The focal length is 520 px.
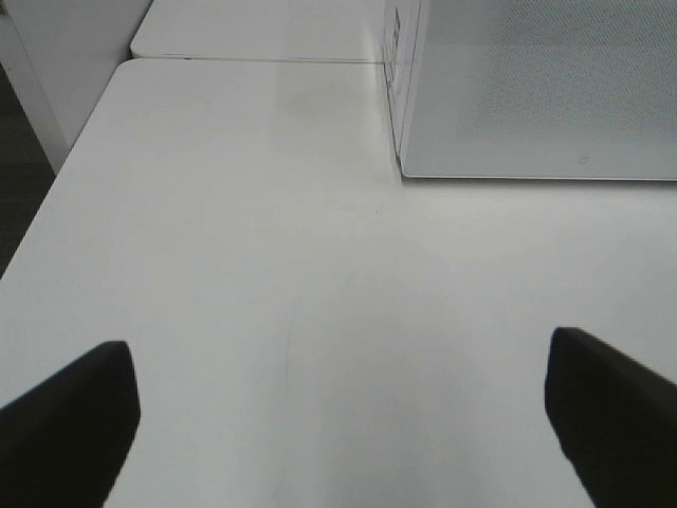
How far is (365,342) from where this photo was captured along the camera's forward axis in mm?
408

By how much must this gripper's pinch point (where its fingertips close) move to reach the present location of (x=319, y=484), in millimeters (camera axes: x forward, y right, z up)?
(215, -11, -130)

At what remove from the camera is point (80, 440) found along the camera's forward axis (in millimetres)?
97

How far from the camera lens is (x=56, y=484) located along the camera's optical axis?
0.294 ft

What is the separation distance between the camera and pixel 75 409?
95 mm

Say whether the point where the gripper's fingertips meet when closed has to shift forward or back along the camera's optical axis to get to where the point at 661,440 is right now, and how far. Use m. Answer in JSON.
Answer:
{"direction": "back", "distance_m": 0.038}

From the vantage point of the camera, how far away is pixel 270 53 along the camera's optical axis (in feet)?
2.316

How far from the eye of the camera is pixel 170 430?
35.8cm

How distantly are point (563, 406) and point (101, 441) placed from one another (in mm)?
96

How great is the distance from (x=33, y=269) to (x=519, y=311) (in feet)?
1.350

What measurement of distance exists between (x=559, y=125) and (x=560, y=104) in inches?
0.91

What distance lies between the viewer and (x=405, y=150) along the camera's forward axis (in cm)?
50.1

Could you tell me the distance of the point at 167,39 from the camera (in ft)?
2.364

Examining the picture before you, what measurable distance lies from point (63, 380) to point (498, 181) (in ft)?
1.633

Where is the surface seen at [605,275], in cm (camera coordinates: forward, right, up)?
(45.8, 23.4, -3.9)

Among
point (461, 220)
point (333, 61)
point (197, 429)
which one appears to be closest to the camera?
point (197, 429)

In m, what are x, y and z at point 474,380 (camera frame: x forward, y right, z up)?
(0.388, 0.102, -0.111)

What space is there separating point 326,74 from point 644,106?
36.4 centimetres

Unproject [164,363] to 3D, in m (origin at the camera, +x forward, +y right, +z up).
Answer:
(0.392, -0.128, -0.099)

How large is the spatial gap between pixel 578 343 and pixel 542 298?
35.5cm

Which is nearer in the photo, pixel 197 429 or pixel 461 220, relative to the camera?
pixel 197 429

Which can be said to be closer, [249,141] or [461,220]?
[461,220]

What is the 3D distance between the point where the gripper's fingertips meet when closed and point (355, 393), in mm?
272

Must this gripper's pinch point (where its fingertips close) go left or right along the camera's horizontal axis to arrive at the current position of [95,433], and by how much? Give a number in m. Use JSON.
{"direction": "left", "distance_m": 0.046}

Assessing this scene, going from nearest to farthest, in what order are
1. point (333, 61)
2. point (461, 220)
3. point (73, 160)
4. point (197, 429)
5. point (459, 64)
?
1. point (197, 429)
2. point (459, 64)
3. point (461, 220)
4. point (73, 160)
5. point (333, 61)

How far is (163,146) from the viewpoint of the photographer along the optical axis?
22.31 inches

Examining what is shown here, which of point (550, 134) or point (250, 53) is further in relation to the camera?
point (250, 53)
